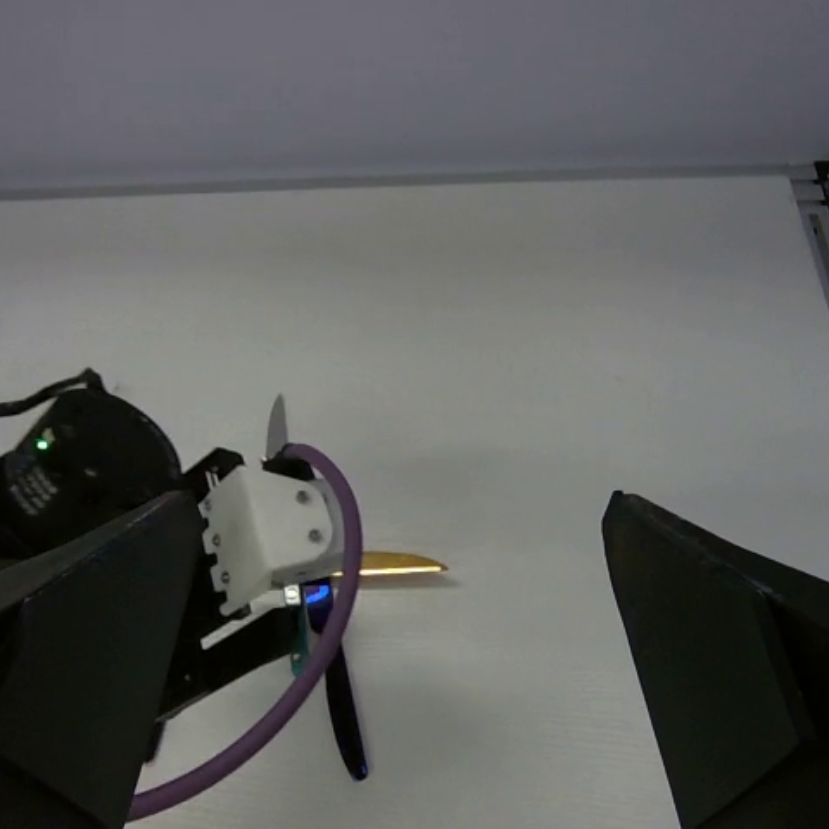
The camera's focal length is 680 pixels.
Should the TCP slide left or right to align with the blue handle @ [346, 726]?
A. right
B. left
B. left
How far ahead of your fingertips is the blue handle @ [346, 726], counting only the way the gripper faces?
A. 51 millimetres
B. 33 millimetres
A. 51 millimetres
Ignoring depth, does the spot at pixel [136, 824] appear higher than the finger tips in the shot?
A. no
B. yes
A. no
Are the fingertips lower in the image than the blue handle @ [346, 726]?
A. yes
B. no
B. no
